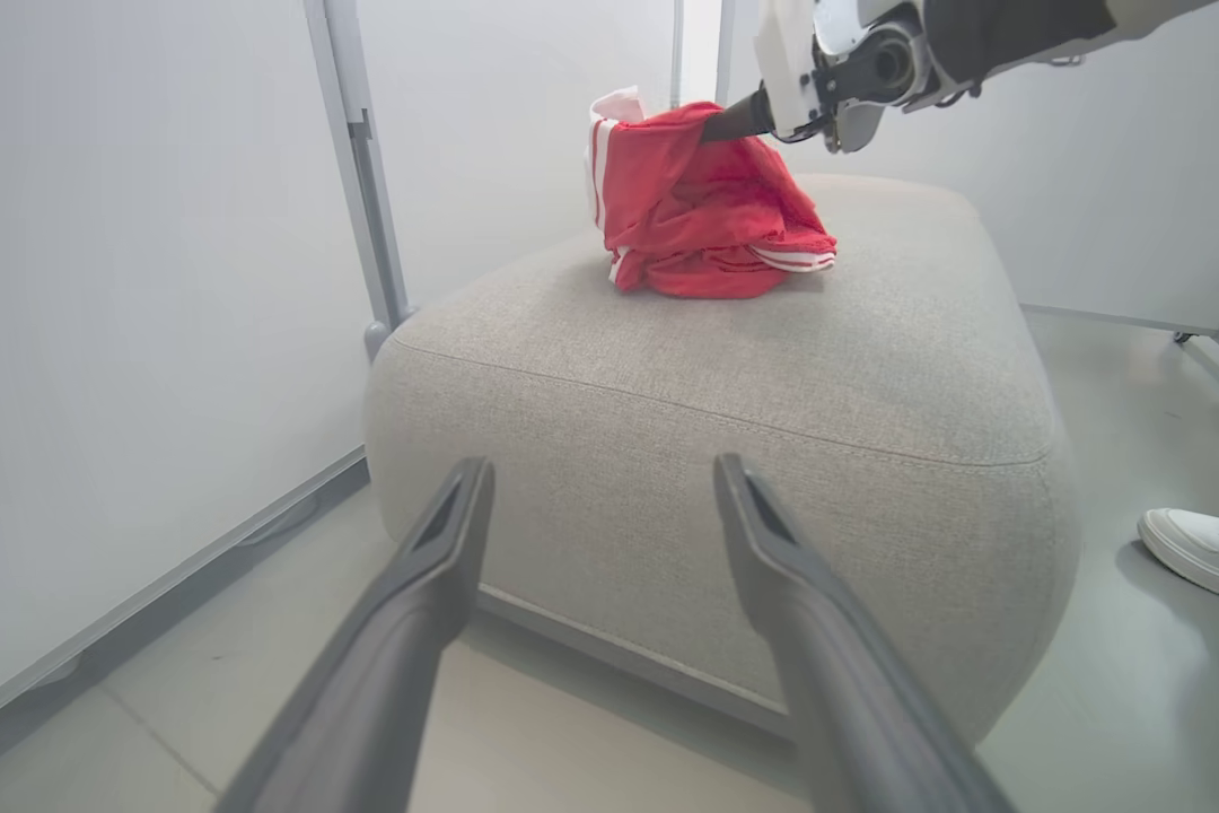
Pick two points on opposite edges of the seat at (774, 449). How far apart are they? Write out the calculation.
True size ≈ 49.1 cm
Opposite edges: (364, 422), (1070, 470)
Apparent size = sqrt((1070 - 364)^2 + (470 - 422)^2) = 708 px
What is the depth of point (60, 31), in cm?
37.2
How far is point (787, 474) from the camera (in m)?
0.307
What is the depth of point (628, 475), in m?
0.348
